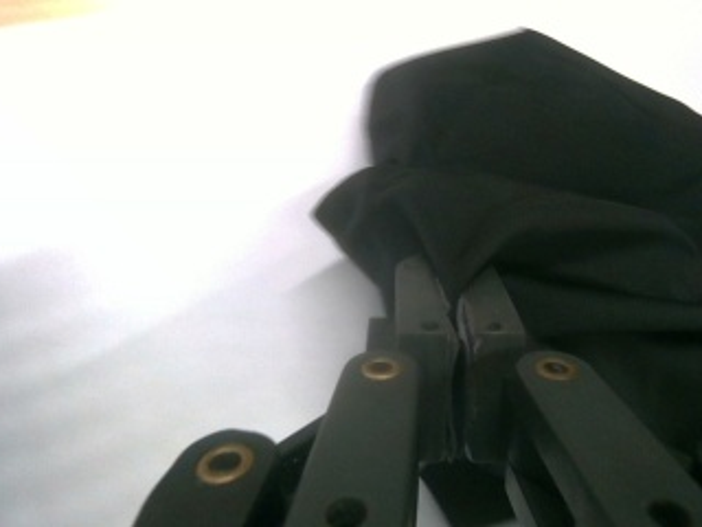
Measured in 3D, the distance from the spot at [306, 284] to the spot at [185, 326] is 0.044m.
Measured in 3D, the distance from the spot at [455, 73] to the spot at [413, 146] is 0.063m.
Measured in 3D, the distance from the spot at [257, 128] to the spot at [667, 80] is 0.247m.
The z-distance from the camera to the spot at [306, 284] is 0.179m.
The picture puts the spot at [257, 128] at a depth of 0.218m.
